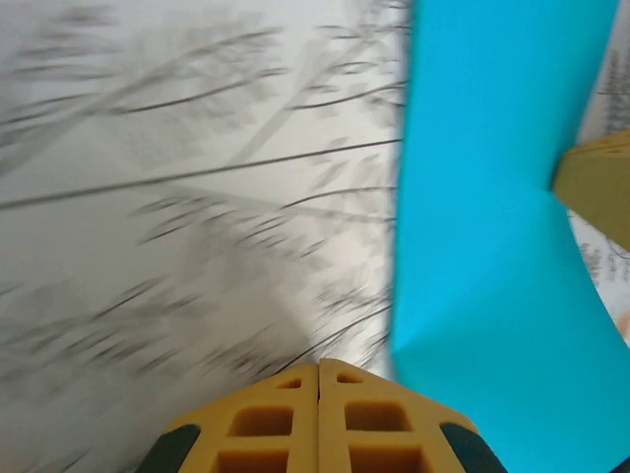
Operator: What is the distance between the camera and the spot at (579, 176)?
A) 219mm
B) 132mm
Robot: B
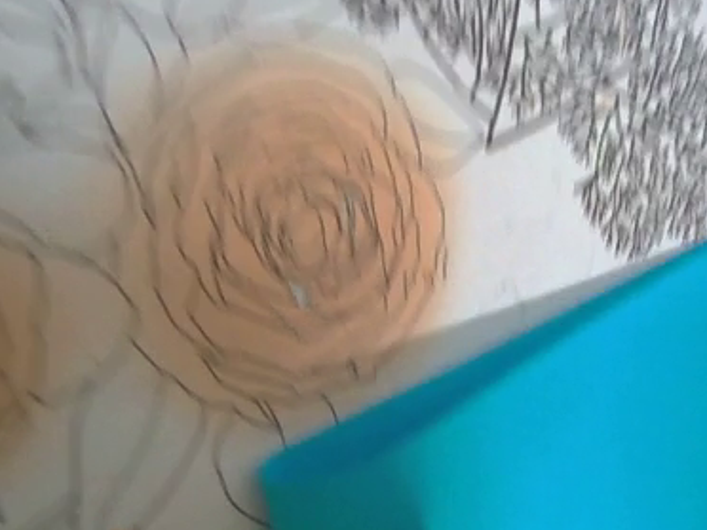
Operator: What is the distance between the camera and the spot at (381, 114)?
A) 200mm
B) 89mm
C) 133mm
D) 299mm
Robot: B
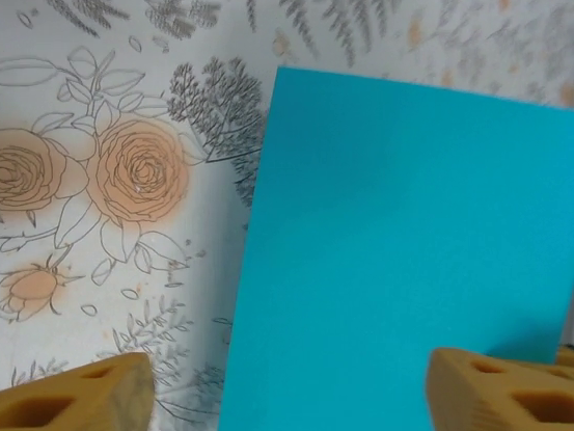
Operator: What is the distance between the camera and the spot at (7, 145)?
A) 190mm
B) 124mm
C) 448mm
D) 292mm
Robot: B
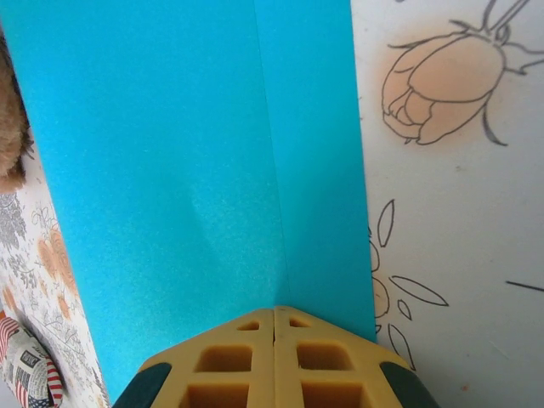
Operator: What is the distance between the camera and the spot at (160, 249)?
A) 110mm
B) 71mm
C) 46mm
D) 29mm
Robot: A
